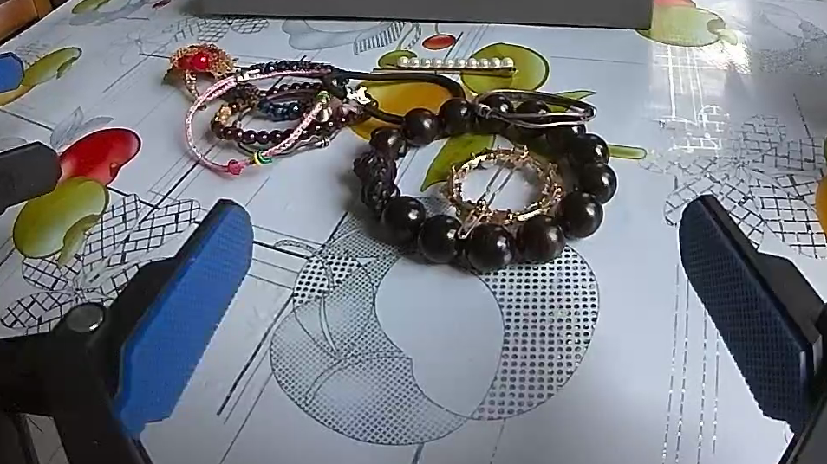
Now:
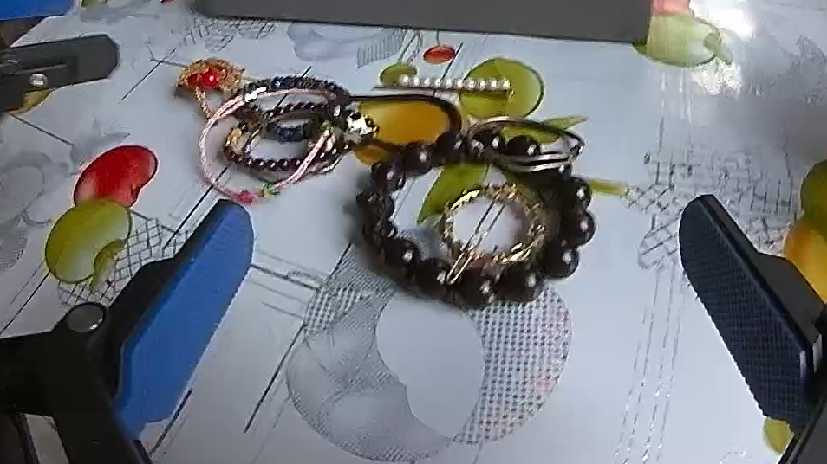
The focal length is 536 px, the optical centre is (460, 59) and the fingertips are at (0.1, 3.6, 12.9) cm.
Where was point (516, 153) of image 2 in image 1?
[528, 112]
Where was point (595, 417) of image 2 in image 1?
[631, 386]
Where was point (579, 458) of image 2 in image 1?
[622, 430]
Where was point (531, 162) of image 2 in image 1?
[545, 120]
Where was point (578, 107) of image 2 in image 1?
[586, 83]
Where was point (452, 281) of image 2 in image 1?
[464, 237]
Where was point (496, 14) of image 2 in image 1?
out of view
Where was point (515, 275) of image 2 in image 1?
[533, 230]
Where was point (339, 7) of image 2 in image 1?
out of view
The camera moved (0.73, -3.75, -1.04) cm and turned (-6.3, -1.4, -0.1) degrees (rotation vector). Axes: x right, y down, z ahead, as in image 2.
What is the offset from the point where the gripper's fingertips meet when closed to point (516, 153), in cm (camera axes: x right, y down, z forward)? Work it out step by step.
In image 1: (528, 112)
Lens distortion: small
With the camera's turn undone = (528, 112) rotated by (6.3, 1.4, 0.1) degrees = (541, 53)
Parallax in y = 53 − 153 = -100 px
Pixels from centre = 53 − 59 = -6 px
Depth = (focal length × move down − pixels from centre × move ahead) ÷ parallax = (536 × (-3.75) − (-6) × (-1.04)) ÷ (-100) = (-2010 − 6.24) ÷ (-100) = -2016.24 ÷ (-100) = 20.2 cm
Right of the camera = (x − centre x) × depth ÷ focal length = (516 − 460) × 20.2 ÷ 536 = 2.1 cm
Down from the camera = (y − centre y) × depth ÷ focal length = (153 − 59) × 20.2 ÷ 536 = 3.5 cm
Offset = (right, down, depth) − fingertips = (2.1, 3.5, 20.2) − (0.1, 3.6, 12.9) = (2.0, -0.1, 7.3) cm
Would closing now pinch that exact spot? no
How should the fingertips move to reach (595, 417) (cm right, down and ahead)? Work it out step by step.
In image 1: (631, 386)
Lens distortion: too large to triangulate
Estimated depth ≈ 12.9 cm
Right of the camera ≈ 4.0 cm
Down from the camera ≈ 10.7 cm
Offset = (right, down, depth) − fingertips = (4.0, 10.7, 12.9) − (0.1, 3.6, 12.9) = (3.9, 7.1, 0.0) cm
Would closing now pinch that exact spot? no
